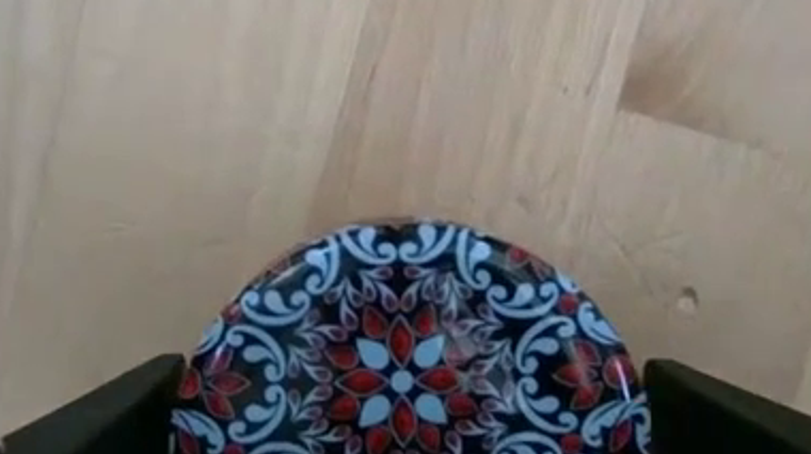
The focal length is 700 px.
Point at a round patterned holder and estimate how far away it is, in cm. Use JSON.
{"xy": [410, 435], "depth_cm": 8.3}
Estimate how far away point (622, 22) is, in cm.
11.8
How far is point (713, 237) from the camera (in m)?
0.122
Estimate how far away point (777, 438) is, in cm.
7.7
